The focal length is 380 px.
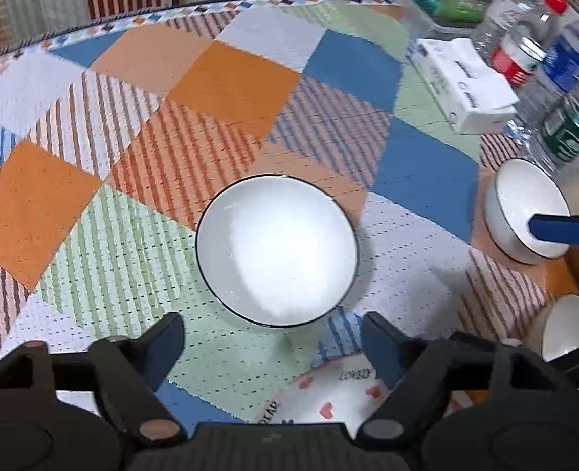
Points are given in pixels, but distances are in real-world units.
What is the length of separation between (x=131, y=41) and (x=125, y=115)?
138mm

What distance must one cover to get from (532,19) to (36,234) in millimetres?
615

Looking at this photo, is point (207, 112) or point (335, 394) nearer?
point (335, 394)

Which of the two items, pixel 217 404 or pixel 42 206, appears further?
pixel 42 206

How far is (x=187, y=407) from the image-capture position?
0.866 feet

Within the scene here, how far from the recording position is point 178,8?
0.461m

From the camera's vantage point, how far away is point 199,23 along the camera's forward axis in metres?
0.451

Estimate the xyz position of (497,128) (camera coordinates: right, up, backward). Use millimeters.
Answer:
(284, 143, -449)

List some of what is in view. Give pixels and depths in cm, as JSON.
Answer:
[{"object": "large white bowl", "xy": [277, 249], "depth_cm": 31.2}, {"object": "white tissue pack", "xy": [464, 85], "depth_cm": 41.3}, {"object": "plate", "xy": [326, 398], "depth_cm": 25.8}, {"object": "smaller white bowl", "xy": [520, 206], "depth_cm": 37.8}]

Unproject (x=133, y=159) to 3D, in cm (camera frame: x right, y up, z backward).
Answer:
(-15.2, 7.4, -34.6)

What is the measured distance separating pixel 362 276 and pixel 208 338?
14.5 centimetres

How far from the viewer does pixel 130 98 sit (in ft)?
1.234

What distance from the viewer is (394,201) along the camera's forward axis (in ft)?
1.243

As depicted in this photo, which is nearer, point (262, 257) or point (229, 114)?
point (262, 257)

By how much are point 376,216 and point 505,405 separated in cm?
31.6

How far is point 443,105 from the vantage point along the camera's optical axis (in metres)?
0.446

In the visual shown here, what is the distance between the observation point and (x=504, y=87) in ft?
1.351

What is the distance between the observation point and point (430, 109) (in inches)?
17.76
